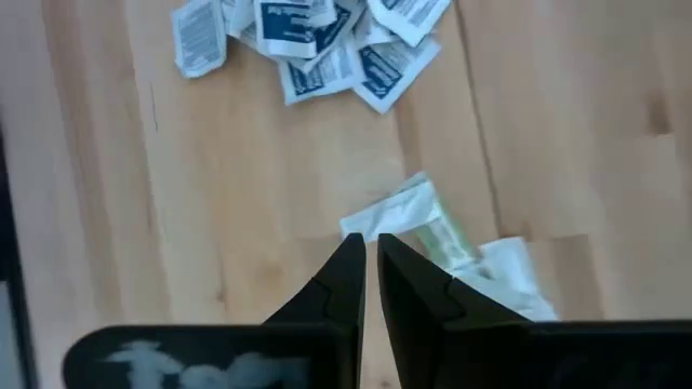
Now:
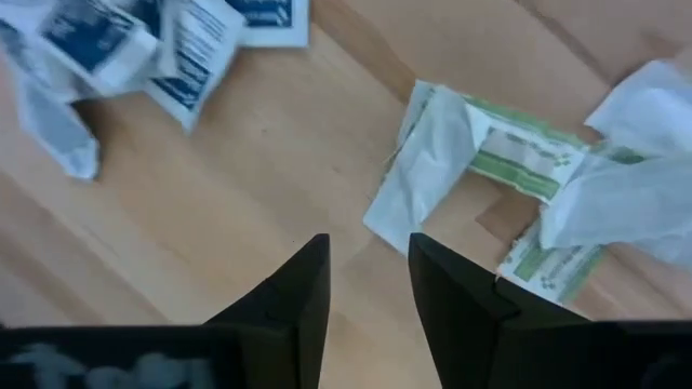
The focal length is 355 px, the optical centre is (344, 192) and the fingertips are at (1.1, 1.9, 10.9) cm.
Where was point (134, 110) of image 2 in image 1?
[258, 67]
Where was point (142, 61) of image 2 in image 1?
[298, 55]
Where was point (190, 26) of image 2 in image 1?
[334, 60]
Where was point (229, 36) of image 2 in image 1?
[350, 80]
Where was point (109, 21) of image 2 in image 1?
[305, 30]
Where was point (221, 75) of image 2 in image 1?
[329, 92]
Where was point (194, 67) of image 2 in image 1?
[318, 77]
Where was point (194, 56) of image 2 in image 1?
[323, 73]
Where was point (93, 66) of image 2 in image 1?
[270, 37]
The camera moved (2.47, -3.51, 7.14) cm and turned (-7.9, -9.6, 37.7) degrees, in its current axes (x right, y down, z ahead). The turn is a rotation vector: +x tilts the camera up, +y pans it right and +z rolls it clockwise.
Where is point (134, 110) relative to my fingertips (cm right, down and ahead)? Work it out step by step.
Same point in image 1: (258, 67)
Lens distortion: small
Without the rotation = (258, 67) rotated by (7.9, 9.6, -37.7) degrees = (239, 81)
Parallax in x = 239 - 134 = 105 px
Pixels from centre = 239 - 344 = -105 px
Depth = (focal length * move right - pixels from centre * move ahead) / parallax = (355 * 2.47 - (-105) * 7.14) / 105 = (876.85 - (-749.7)) / 105 = 1626.55 / 105 = 15.5 cm
Right of the camera = (x - centre x) * depth / focal length = (134 - 344) * 15.5 / 355 = -9.2 cm
Down from the camera = (y - centre y) * depth / focal length = (110 - 192) * 15.5 / 355 = -3.6 cm
From the fingertips = (right, down, depth) - fingertips = (-9.2, -3.6, 15.5) - (1.1, 1.9, 10.9) = (-10.3, -5.5, 4.6) cm
Between the fingers? no
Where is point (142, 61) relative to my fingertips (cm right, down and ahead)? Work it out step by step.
Same point in image 1: (298, 55)
Lens distortion: small
Without the rotation = (298, 55) rotated by (7.9, 9.6, -37.7) degrees = (261, 44)
Parallax in x = 261 - 142 = 119 px
Pixels from centre = 261 - 344 = -83 px
Depth = (focal length * move right - pixels from centre * move ahead) / parallax = (355 * 2.47 - (-83) * 7.14) / 119 = (876.85 - (-592.62)) / 119 = 1469.47 / 119 = 12.3 cm
Right of the camera = (x - centre x) * depth / focal length = (142 - 344) * 12.3 / 355 = -7.0 cm
Down from the camera = (y - centre y) * depth / focal length = (61 - 192) * 12.3 / 355 = -4.5 cm
From the fingertips = (right, down, depth) - fingertips = (-7.0, -4.5, 12.3) - (1.1, 1.9, 10.9) = (-8.1, -6.4, 1.4) cm
Between the fingers? no
